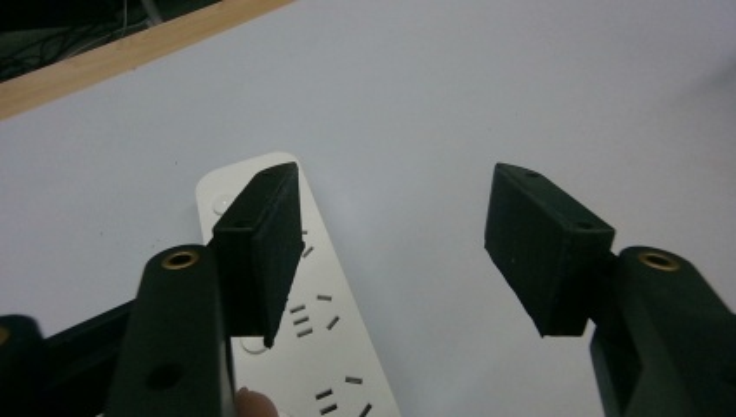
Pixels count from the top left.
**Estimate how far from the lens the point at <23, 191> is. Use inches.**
10.9in

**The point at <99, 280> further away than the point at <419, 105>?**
No

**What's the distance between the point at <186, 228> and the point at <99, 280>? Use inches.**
2.3in

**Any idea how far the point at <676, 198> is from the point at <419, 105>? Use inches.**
7.8in

